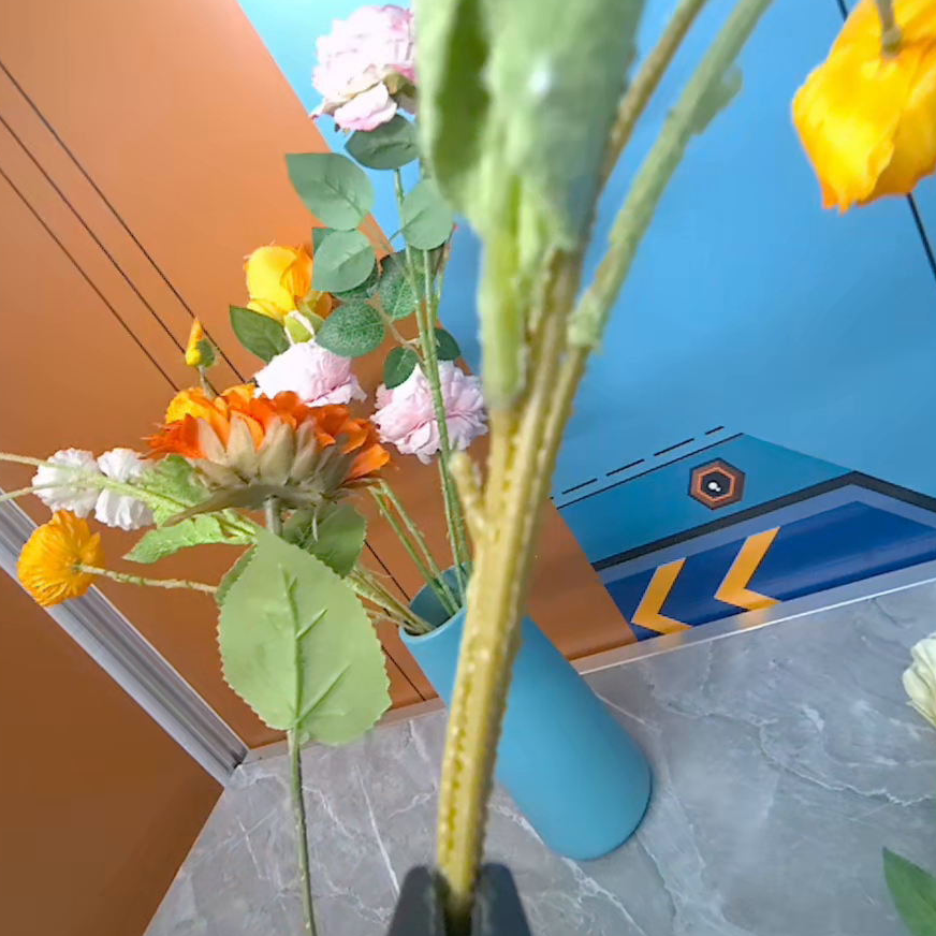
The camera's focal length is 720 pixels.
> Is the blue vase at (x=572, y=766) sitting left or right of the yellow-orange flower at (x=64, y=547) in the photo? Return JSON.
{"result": "right"}
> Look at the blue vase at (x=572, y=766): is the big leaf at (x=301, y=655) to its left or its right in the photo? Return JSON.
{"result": "left"}
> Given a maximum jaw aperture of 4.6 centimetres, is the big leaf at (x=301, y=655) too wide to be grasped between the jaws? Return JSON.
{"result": true}
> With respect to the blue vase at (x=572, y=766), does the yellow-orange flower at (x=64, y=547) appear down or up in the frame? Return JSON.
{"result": "up"}
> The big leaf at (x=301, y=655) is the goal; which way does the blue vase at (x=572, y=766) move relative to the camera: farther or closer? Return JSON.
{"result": "closer"}
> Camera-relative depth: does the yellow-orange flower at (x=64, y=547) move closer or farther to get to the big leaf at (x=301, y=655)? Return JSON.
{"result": "closer"}
